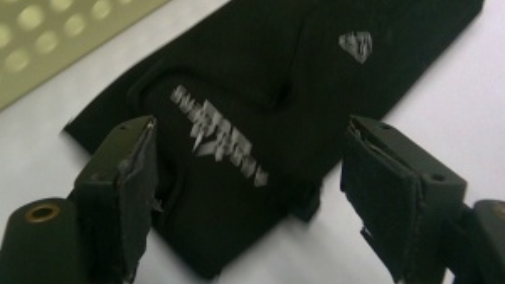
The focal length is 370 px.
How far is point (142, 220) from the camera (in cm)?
8.2
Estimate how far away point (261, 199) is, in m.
0.133
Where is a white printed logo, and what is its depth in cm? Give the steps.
Location: (229, 143)
Endpoints: (170, 98), (263, 184)
Size in pixels = √((263 - 170)² + (184 - 98)²) = 127 px
Actual size ≈ 5.0 cm
Distance = focal length · actual size / size in pixels = 370 · 5.0 / 127 = 14.6 cm
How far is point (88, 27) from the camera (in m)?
0.177
